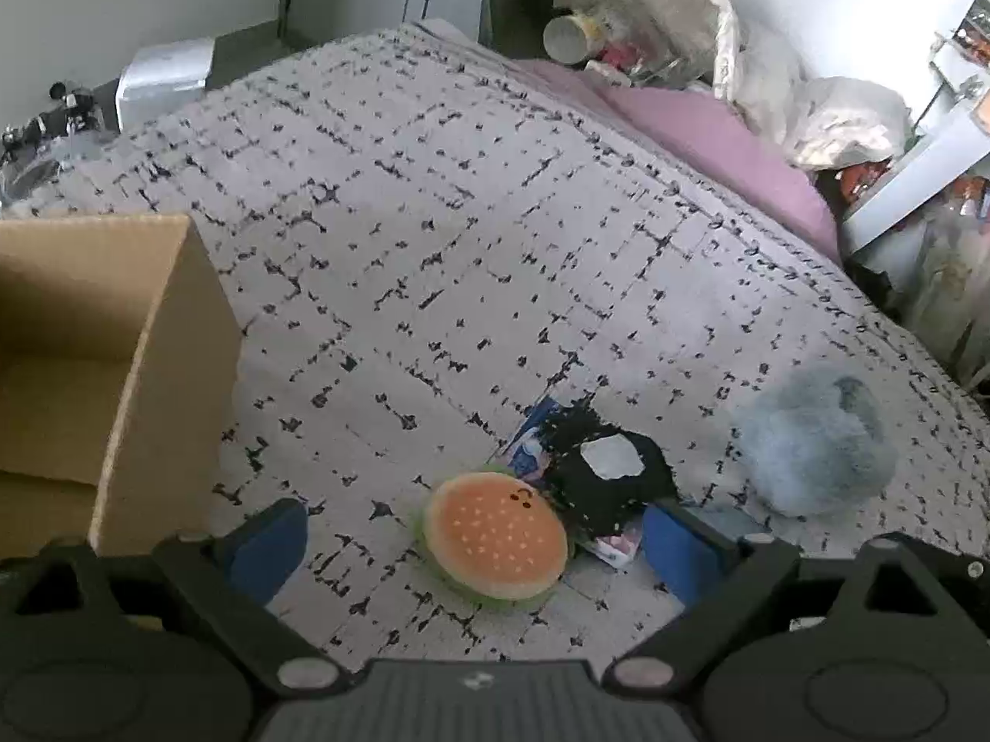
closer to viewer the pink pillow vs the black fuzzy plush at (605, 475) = the black fuzzy plush
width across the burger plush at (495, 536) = 58 millimetres
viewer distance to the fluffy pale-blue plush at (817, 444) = 227 millimetres
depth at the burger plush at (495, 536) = 206 millimetres
